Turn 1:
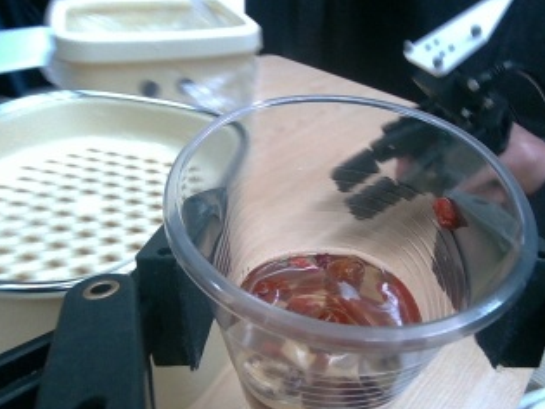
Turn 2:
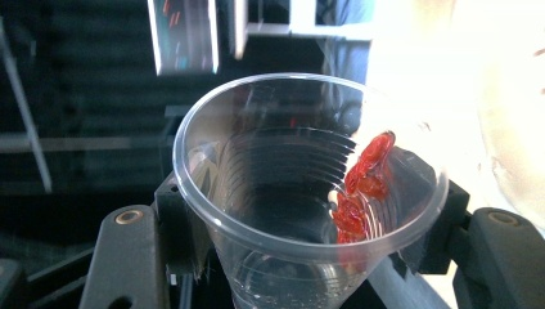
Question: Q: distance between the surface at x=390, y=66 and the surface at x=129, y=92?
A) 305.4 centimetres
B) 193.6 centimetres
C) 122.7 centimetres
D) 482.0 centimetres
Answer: B) 193.6 centimetres

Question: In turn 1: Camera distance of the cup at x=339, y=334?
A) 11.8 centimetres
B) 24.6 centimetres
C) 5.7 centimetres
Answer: C) 5.7 centimetres

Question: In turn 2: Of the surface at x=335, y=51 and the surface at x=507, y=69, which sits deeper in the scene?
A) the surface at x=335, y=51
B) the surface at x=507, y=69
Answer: A) the surface at x=335, y=51

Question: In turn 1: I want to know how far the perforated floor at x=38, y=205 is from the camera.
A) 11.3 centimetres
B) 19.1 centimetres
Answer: B) 19.1 centimetres

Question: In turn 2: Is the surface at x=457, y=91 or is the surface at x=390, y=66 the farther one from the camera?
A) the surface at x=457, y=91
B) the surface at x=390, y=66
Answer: B) the surface at x=390, y=66

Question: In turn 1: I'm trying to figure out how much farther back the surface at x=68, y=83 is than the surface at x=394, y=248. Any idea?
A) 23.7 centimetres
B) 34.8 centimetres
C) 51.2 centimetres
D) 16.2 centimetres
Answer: D) 16.2 centimetres

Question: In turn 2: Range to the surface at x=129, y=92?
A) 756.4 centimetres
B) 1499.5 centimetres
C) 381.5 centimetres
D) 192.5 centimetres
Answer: D) 192.5 centimetres

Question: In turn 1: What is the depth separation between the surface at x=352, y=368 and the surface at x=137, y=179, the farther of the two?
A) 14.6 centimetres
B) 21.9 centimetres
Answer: A) 14.6 centimetres

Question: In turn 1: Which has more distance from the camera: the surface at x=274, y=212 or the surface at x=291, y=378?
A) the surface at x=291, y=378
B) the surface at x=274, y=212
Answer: B) the surface at x=274, y=212

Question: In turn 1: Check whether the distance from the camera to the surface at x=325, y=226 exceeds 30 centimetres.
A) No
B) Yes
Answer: A) No

